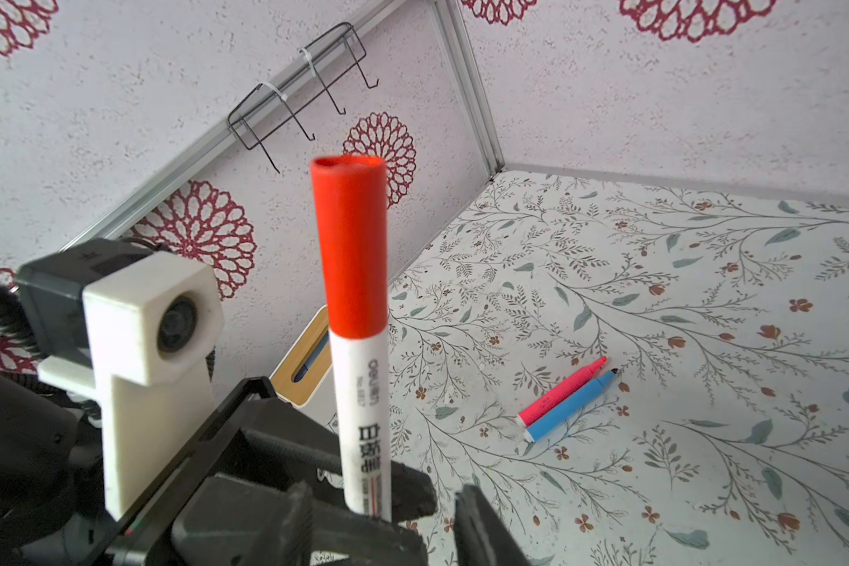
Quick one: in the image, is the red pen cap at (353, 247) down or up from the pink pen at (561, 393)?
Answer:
up
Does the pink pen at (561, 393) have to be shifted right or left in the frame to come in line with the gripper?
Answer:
left
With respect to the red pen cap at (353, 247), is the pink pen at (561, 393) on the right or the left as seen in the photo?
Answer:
right
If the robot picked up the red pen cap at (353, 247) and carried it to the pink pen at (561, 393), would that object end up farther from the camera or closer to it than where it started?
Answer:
farther
